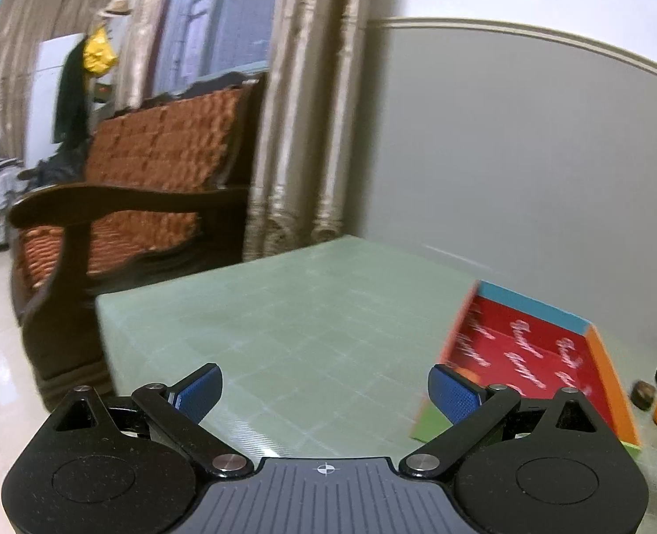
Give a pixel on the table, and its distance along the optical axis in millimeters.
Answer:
[291, 318], 328 millimeters

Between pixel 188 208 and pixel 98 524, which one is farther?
pixel 188 208

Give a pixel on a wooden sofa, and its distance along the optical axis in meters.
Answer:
(141, 195), 0.535 meters

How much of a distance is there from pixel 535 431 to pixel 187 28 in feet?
7.093

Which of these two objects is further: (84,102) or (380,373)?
(84,102)

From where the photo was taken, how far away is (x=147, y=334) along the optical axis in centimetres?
25.7

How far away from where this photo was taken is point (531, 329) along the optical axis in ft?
1.105

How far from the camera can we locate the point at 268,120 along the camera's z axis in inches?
25.25

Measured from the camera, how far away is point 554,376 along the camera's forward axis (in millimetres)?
277

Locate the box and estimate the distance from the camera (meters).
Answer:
[537, 358], 0.309 meters

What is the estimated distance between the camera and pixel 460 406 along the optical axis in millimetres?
103

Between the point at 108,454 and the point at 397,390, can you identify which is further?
the point at 397,390

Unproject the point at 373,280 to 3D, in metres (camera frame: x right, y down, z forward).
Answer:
(0.064, 0.019, 0.466)

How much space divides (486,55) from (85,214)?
31.83 inches

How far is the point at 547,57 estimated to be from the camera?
0.430 metres

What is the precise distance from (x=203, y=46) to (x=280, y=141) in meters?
0.984

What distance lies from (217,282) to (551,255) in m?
0.563

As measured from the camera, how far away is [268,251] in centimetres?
70.1

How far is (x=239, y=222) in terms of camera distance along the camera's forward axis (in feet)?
2.518

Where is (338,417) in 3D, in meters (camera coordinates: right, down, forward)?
(0.007, 0.101, 0.206)
